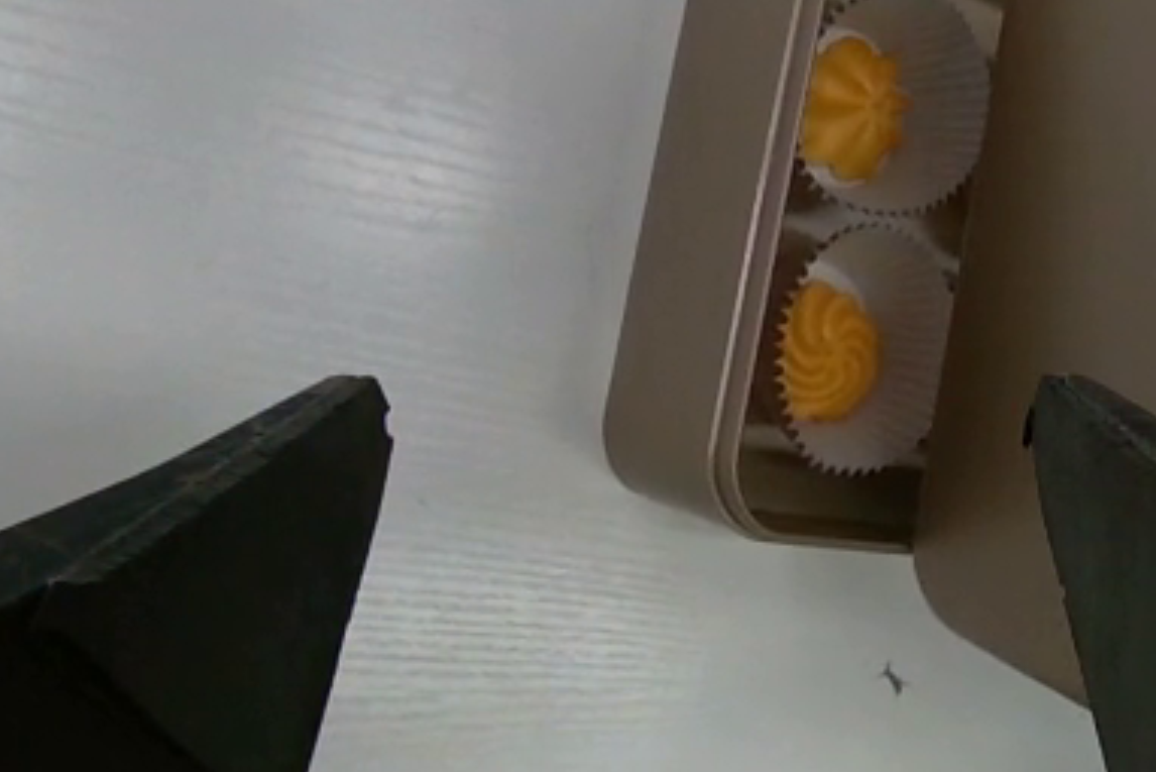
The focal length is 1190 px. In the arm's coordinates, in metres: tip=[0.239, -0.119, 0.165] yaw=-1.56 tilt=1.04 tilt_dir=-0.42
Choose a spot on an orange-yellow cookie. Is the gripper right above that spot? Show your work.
Orange-yellow cookie: pixel (854, 101)
Going straight down, the gripper lands at: (335, 345)
Error right in the picture ≈ 0.150 m
Error up in the picture ≈ 0.068 m
Picture right, in the arm's axes = (cos(yaw), sin(yaw)) = (cos(-1.56), sin(-1.56)) = (0.011, -1.000)
Picture up, in the arm's axes = (-sin(yaw), cos(yaw)) = (1.000, 0.011)
Move = error right * picture right + error up * picture up = 0.150 * (0.011, -1.000) + 0.068 * (1.000, 0.011) = (0.070, -0.149) m
Goal = tip + move = (0.239, -0.119) + (0.070, -0.149) = (0.309, -0.268) m
Distance to move = sqrt(0.070^2 + (-0.149)^2) = 0.165 m
Lined up (within 0.02 m)? 0.165 >= 0.02, so no
